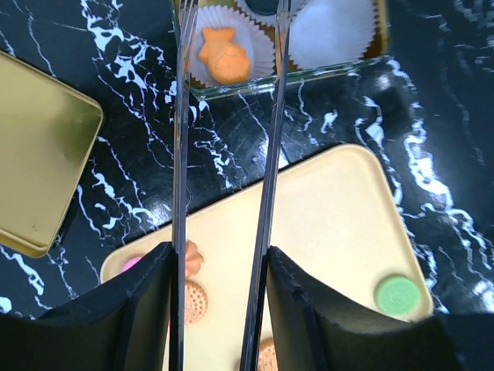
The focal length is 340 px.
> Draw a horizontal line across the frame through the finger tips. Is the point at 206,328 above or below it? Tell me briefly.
In the frame, the point at 206,328 is below the finger tips.
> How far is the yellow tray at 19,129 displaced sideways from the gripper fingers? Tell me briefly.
20.4 cm to the left.
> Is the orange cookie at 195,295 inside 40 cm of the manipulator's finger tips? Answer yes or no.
Yes.
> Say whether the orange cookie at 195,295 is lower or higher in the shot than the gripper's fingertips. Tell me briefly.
The orange cookie at 195,295 is lower in the shot.
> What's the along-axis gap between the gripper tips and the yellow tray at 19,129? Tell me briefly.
19.5 cm from the fingertips.
